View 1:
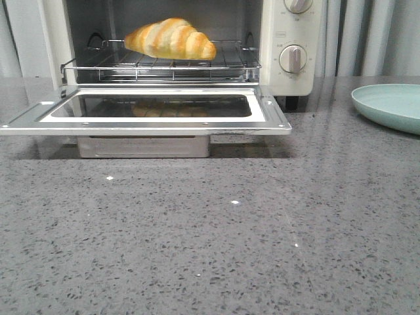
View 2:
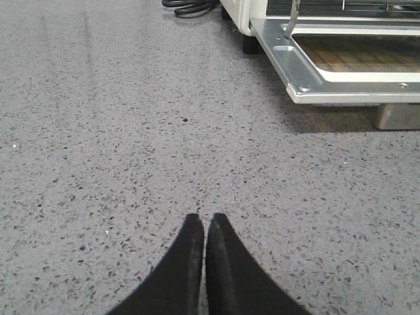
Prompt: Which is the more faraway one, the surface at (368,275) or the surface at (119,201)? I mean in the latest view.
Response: the surface at (119,201)

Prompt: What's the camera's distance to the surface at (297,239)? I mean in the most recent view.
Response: roughly 0.175 m

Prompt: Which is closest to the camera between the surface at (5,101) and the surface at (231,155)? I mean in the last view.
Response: the surface at (231,155)

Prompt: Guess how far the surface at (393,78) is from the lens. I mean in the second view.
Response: roughly 0.253 m

